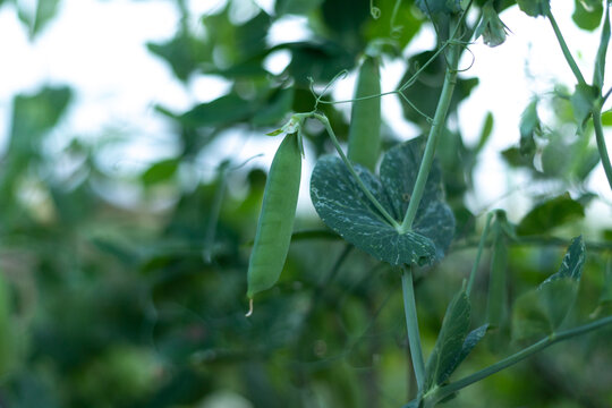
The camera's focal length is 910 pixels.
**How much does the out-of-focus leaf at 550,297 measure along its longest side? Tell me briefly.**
I'd put the out-of-focus leaf at 550,297 at 5.0 cm.

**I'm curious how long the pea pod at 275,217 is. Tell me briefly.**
About 7.0 cm, I think.

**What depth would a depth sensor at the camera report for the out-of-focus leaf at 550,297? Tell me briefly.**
Somewhere near 38.6 cm.

